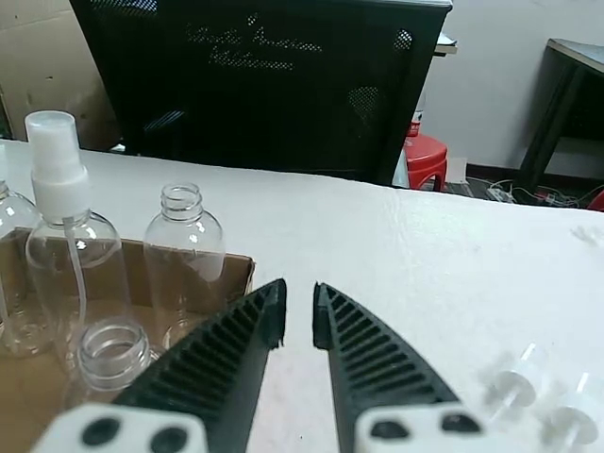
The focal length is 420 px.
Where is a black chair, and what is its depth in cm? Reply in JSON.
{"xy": [275, 85], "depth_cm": 59.0}
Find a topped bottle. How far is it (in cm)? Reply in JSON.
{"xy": [58, 236], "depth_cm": 20.8}
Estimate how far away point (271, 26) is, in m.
0.534
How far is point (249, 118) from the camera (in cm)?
63.3
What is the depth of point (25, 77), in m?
1.221
